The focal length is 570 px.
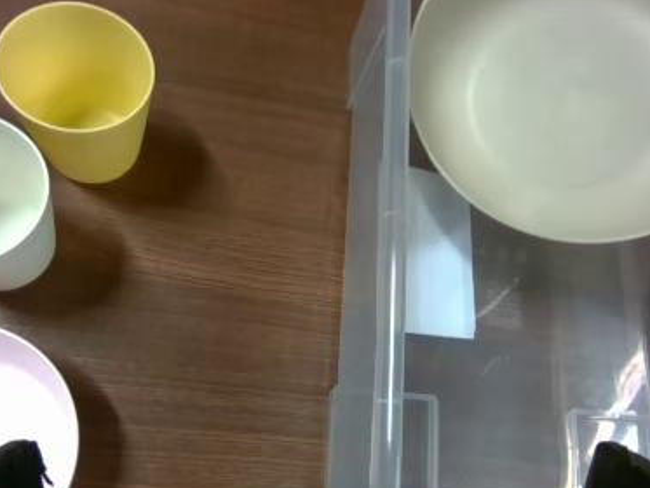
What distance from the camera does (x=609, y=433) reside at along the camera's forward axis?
0.387 m

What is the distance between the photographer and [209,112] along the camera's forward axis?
391mm

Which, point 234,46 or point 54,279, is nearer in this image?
point 54,279

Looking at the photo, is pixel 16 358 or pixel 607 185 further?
pixel 607 185

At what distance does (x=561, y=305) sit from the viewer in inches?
16.21

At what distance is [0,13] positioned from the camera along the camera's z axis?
1.233ft

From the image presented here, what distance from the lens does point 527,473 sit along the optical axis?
1.186 ft

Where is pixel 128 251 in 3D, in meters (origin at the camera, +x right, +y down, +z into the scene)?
(-0.120, 0.005, 0.344)

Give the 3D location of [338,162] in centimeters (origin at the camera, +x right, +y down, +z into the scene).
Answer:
(1.0, -5.7, 40.4)

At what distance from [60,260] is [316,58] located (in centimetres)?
23.3

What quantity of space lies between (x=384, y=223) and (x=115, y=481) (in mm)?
202

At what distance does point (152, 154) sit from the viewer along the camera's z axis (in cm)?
37.0

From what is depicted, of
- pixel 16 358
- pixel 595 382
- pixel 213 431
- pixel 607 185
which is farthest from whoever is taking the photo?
pixel 595 382

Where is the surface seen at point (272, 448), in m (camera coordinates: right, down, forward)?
(-0.031, 0.120, 0.327)

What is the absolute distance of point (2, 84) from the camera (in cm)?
27.6

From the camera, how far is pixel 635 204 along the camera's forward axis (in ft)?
1.099

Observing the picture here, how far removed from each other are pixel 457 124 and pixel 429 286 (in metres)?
0.109

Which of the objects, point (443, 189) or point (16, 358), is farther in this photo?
point (443, 189)

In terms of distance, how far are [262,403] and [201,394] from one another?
0.119ft

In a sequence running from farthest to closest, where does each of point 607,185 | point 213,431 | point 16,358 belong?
point 607,185 → point 213,431 → point 16,358

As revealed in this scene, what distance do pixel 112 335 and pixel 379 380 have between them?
174 millimetres

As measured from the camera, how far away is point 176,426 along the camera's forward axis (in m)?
0.317

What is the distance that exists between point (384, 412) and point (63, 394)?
158 millimetres
